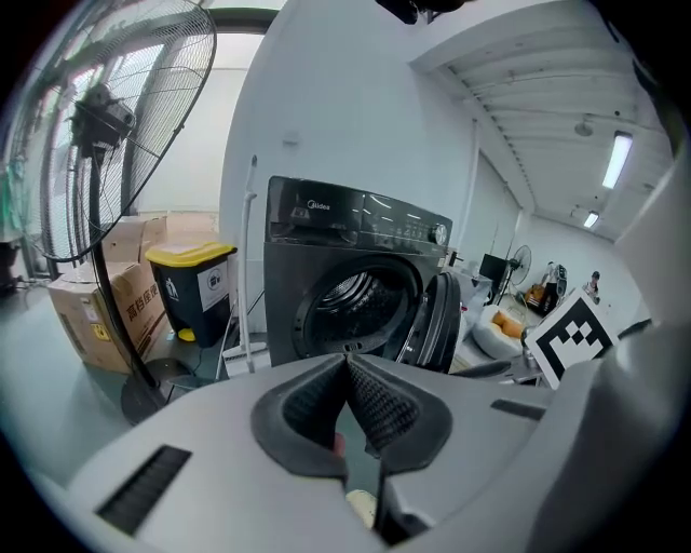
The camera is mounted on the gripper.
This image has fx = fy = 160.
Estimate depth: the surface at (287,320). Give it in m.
Roughly 0.413 m.

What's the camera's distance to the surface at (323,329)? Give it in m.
That's 0.542 m.

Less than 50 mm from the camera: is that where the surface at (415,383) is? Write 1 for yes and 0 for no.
0

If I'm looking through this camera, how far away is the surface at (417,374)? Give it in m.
Maybe 0.077 m.

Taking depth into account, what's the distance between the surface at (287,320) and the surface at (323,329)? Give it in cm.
Around 16.6 cm.

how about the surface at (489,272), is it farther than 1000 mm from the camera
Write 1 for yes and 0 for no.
1

